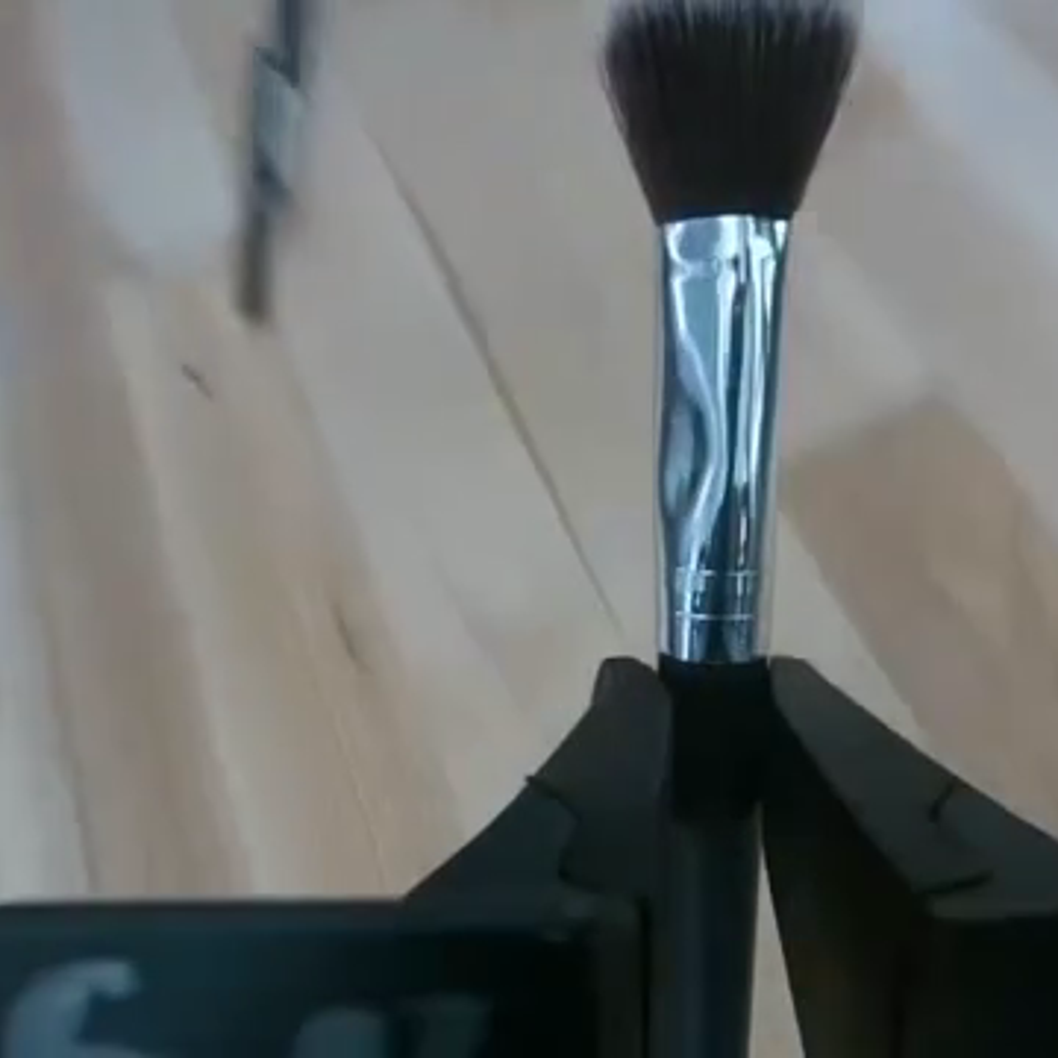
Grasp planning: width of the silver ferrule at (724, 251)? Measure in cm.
1.2 centimetres
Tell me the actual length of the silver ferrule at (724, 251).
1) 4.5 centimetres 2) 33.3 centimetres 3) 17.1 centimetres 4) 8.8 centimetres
1
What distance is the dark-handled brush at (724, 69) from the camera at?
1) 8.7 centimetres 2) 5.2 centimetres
1
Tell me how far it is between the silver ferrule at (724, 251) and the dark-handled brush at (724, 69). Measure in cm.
1.6 centimetres
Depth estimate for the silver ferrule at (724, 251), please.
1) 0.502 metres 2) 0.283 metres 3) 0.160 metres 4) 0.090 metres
4
